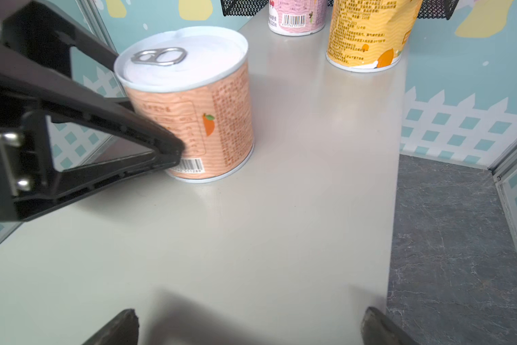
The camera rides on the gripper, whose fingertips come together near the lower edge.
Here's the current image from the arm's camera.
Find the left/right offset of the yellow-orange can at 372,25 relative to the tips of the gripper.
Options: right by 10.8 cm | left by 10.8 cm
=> right by 10.8 cm
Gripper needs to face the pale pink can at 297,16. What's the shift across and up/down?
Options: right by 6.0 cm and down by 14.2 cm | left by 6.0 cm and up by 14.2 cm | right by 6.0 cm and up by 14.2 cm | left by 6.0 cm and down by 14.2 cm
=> right by 6.0 cm and up by 14.2 cm
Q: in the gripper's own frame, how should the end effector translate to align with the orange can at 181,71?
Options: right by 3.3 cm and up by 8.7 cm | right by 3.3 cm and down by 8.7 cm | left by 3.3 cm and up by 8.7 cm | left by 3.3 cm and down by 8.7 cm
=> left by 3.3 cm and up by 8.7 cm
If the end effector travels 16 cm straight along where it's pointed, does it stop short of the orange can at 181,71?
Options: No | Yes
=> No
